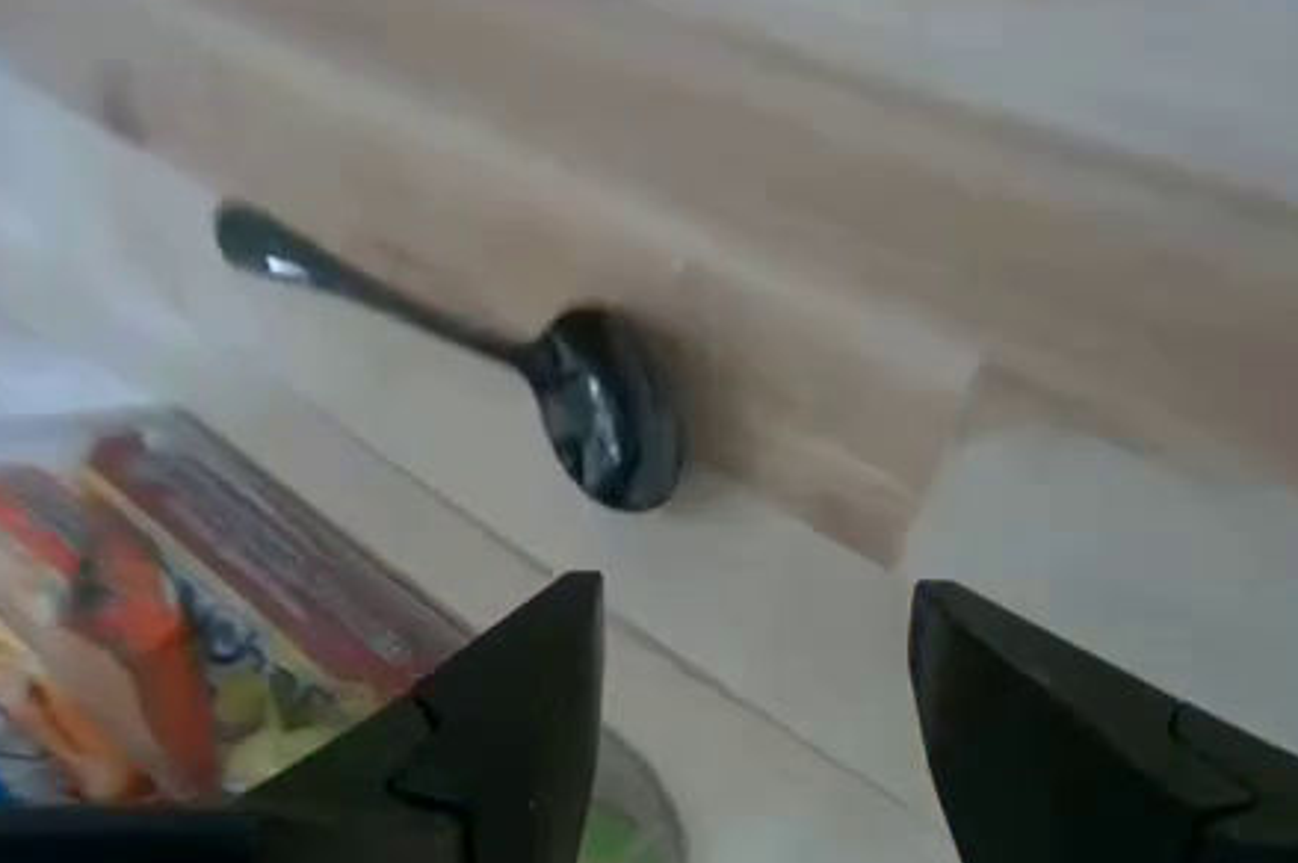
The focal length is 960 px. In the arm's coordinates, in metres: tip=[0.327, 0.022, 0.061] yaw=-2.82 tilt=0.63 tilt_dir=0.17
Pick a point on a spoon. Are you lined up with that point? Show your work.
Spoon: at (610, 412)
Spot straight below the gripper: (976, 475)
Offset right in the image ≈ -0.064 m
Offset up in the image ≈ 0.007 m
Image right, in the arm's axes = (cos(yaw), sin(yaw)) = (cos(-2.82), sin(-2.82)) = (-0.949, -0.316)
Image up, in the arm's axes = (-sin(yaw), cos(yaw)) = (0.316, -0.949)
Move = offset right * image right + offset up * image up = -0.064 * (-0.949, -0.316) + 0.007 * (0.316, -0.949) = (0.063, 0.014) m
New position = tip + move = (0.327, 0.022) + (0.063, 0.014) = (0.390, 0.036) m
Length of the move = sqrt(0.063^2 + 0.014^2) = 0.065 m
Lined up (within 0.02 m)? 0.065 >= 0.02, so no
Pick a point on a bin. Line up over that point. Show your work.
Bin: at (113, 628)
Spot straight below the gripper: (976, 475)
Offset right in the image ≈ -0.178 m
Offset up in the image ≈ -0.051 m
Image right, in the arm's axes = (cos(yaw), sin(yaw)) = (cos(-2.82), sin(-2.82)) = (-0.949, -0.316)
Image up, in the arm's axes = (-sin(yaw), cos(yaw)) = (0.316, -0.949)
Move = offset right * image right + offset up * image up = -0.178 * (-0.949, -0.316) + (-0.051) * (0.316, -0.949) = (0.153, 0.105) m
New position = tip + move = (0.327, 0.022) + (0.153, 0.105) = (0.480, 0.127) m
Length of the move = sqrt(0.153^2 + 0.105^2) = 0.186 m
Lined up already (within 0.02 m)? 0.186 >= 0.02, so no
